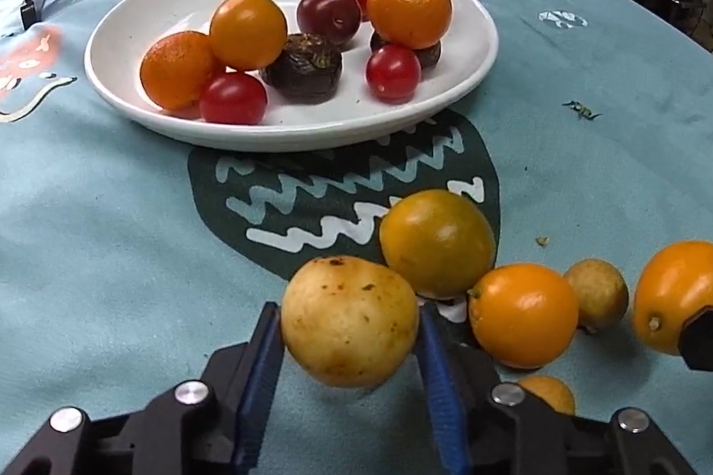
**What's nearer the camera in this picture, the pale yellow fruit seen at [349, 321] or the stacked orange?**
The pale yellow fruit.

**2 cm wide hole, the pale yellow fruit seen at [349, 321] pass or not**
No.

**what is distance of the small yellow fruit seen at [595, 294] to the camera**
About 13.4 cm.

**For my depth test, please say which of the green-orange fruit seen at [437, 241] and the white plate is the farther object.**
The white plate.

